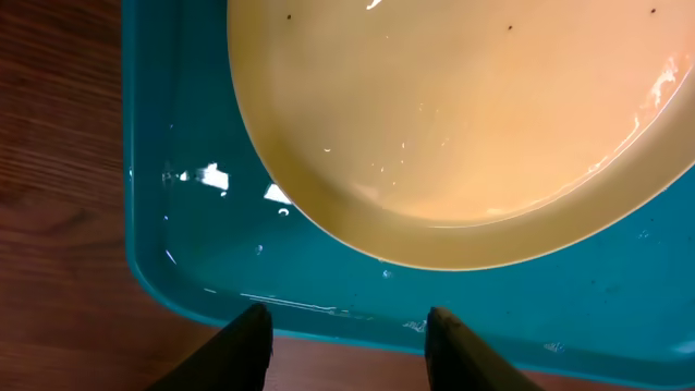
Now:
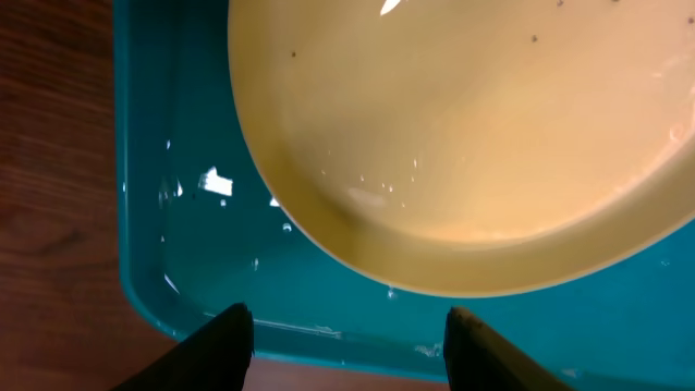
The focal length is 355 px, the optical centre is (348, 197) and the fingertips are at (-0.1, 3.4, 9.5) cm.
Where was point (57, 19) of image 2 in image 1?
[67, 7]
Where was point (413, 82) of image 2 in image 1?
[399, 69]
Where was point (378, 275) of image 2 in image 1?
[375, 252]
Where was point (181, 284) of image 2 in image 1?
[185, 264]
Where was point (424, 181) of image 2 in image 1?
[414, 163]
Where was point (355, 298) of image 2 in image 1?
[350, 275]
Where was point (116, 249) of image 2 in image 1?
[122, 230]
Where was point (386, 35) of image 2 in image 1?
[373, 24]
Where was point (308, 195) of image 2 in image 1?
[303, 174]
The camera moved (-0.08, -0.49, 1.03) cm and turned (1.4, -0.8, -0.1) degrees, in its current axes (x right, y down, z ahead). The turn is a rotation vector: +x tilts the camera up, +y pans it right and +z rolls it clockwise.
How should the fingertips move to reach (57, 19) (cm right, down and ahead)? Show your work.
In image 1: (67, 7)
Lens distortion: small
Corrected for the turn = (67, 7) rotated by (-1.4, 0.8, 0.1) degrees = (79, 20)
Parallax in x = 79 − 57 = 22 px
Pixels from centre = 79 − 348 = -269 px
Depth = (focal length × move right − pixels from centre × move ahead) / parallax = (355 × (-0.08) − (-269) × 1.03) / 22 = (-28.4 − (-277.07)) / 22 = 248.67 / 22 = 11.3 cm
Right of the camera = (x − centre x) × depth / focal length = (57 − 348) × 11.3 / 355 = -9.3 cm
Down from the camera = (y − centre y) × depth / focal length = (19 − 197) × 11.3 / 355 = -5.7 cm
Offset = (right, down, depth) − fingertips = (-9.3, -5.7, 11.3) − (-0.1, 3.4, 9.5) = (-9.2, -9.1, 1.8) cm
If I closed now, would that point be between the fingertips? no
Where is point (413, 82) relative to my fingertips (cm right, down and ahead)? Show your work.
In image 1: (399, 69)
Lens distortion: small
Corrected for the turn = (399, 69) rotated by (-1.4, 0.8, 0.1) degrees = (404, 79)
Parallax in x = 404 − 413 = -9 px, too small to triangulate
Depth by eye ≈ 12.6 cm
Right of the camera = (x − centre x) × depth / focal length = (413 − 348) × 12.6 / 355 = 2.3 cm
Down from the camera = (y − centre y) × depth / focal length = (82 − 197) × 12.6 / 355 = -4.1 cm
Offset = (right, down, depth) − fingertips = (2.3, -4.1, 12.6) − (-0.1, 3.4, 9.5) = (2.4, -7.5, 3.1) cm
If I closed now, would that point be between the fingertips? no
